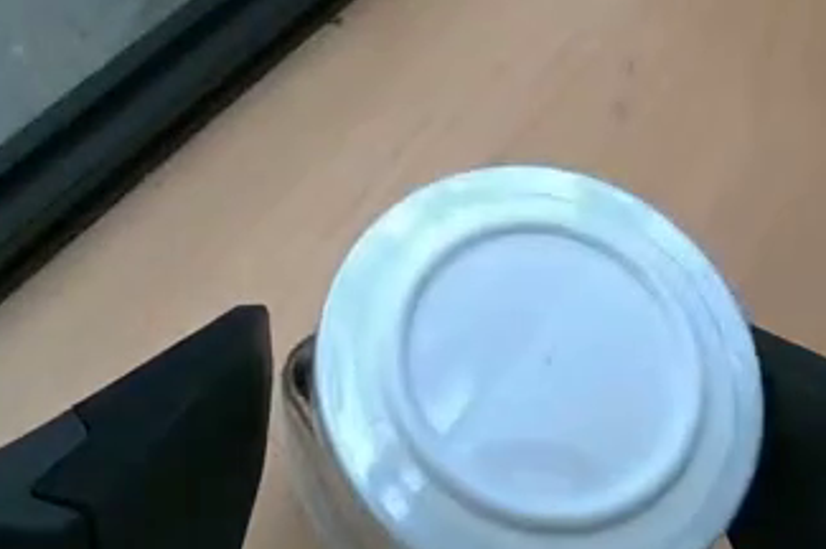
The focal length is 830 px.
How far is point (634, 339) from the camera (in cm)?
7.7
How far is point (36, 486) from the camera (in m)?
0.061
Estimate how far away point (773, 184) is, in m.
0.213
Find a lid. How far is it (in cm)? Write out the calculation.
Position in the image: (537, 379)
Opposite edges: (316, 388), (758, 388)
Size in the image = 758 - 316 = 442 px
Real size ~ 4.2 cm
Depth = focal length * real size / size in the image = 830 * 4.2 / 442 = 7.9 cm
